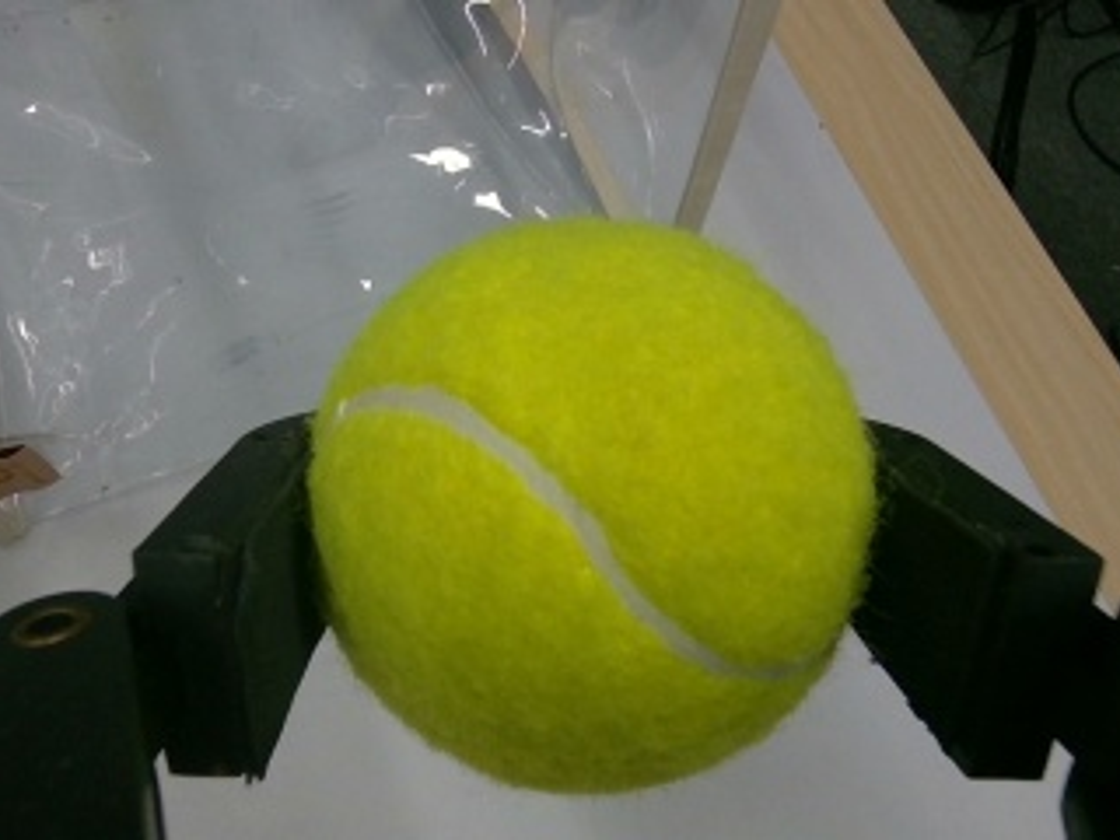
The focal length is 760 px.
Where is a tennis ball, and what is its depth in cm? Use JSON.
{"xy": [593, 484], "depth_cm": 6.4}
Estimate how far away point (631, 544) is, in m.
0.064
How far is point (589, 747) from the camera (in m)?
0.069
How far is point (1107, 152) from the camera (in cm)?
127.4
